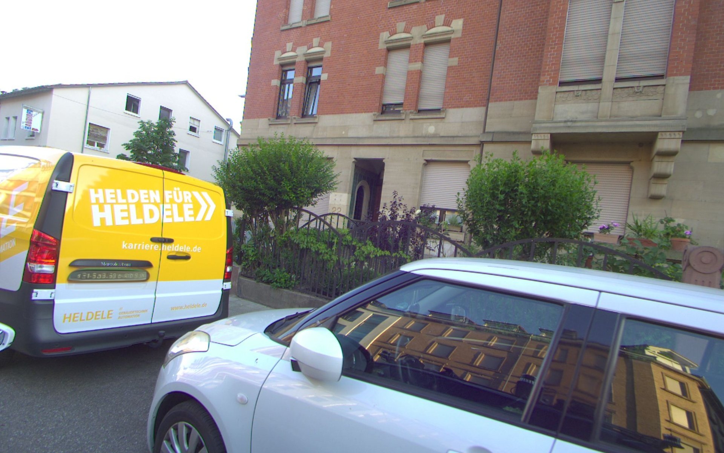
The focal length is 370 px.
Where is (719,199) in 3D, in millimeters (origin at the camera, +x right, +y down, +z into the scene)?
(7469, -752, 7812)

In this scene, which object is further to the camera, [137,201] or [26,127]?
[26,127]

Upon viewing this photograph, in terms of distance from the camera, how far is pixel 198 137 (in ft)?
111

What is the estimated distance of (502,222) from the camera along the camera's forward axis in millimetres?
4932

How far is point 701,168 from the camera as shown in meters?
8.00

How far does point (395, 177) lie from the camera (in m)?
12.0

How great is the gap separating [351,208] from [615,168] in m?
7.88

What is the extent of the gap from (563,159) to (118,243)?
15.6 ft

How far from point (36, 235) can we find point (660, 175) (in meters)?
10.2

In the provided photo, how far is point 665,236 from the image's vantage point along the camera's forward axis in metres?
6.95

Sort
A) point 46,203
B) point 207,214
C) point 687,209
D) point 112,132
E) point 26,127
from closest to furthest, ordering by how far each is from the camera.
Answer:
1. point 46,203
2. point 207,214
3. point 687,209
4. point 26,127
5. point 112,132

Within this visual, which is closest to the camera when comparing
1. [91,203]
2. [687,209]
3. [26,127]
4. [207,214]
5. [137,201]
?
[91,203]

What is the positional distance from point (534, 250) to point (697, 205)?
6.02 m

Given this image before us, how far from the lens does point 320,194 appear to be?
267 inches

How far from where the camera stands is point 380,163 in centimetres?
1400

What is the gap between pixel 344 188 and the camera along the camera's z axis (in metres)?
12.9

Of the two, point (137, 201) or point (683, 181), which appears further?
point (683, 181)

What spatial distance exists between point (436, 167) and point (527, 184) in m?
7.25

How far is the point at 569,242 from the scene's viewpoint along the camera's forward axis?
165 inches

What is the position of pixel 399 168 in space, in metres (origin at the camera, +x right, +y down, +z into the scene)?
(1.14, -2.11, 11.97)

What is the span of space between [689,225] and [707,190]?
760mm

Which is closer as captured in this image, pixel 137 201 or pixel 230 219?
pixel 137 201

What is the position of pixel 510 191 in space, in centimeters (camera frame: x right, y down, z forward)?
(177, -52, 450)
